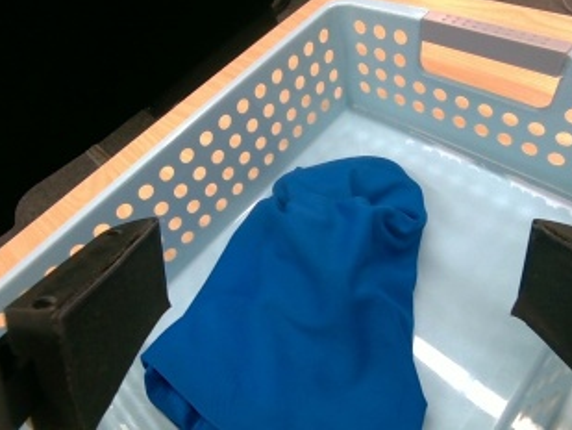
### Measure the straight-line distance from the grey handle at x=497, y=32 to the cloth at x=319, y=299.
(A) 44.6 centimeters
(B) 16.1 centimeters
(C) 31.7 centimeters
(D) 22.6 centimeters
B

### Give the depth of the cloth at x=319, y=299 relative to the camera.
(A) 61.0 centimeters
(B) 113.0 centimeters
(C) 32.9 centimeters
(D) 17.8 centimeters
D

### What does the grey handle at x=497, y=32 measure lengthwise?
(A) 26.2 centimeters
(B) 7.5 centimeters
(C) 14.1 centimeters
B

